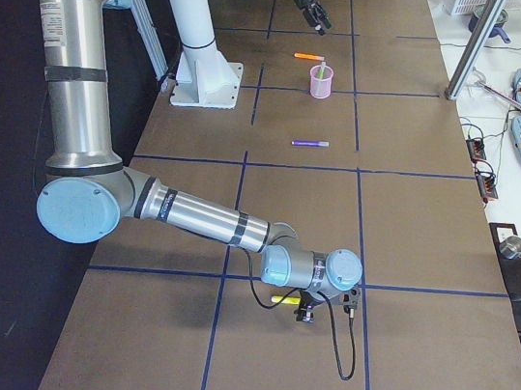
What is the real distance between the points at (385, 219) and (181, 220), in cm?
64.7
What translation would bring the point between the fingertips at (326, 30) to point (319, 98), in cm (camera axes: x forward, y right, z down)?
13.3, -1.4, 22.3
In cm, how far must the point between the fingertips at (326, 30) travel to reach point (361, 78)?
29.5
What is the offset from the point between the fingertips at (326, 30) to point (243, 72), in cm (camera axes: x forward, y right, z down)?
21.4, -33.4, 9.4
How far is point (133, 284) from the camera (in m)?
1.01
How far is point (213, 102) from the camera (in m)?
1.41
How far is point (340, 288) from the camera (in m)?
0.70
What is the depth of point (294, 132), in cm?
134.8
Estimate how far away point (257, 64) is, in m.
1.57
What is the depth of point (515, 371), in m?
0.89
